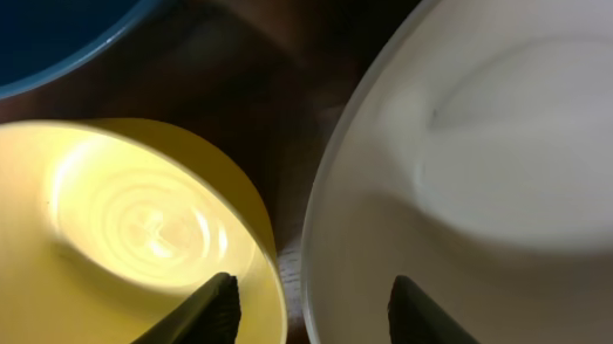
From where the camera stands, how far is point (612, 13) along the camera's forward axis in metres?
0.118

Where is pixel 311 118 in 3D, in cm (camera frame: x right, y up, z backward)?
(0.2, 1.9, -13.8)

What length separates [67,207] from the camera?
0.158 m

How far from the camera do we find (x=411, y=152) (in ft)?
0.456

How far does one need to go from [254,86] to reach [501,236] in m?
0.113

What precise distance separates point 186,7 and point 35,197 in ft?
0.312

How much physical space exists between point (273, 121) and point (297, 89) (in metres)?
0.014

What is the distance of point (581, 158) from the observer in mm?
137

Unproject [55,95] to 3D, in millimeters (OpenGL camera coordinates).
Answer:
(-93, 29, -140)

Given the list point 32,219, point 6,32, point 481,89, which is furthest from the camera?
point 32,219

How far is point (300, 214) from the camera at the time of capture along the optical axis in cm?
15.3

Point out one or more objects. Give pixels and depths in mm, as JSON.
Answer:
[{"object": "round yellow bowl", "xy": [114, 227], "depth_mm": 161}]

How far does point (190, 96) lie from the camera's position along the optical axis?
13.7 cm

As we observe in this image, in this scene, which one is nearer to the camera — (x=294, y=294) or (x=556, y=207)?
(x=556, y=207)

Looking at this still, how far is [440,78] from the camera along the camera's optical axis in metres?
0.129

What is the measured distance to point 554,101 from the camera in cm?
13.0

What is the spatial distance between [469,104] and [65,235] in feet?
0.562

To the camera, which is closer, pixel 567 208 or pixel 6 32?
pixel 6 32
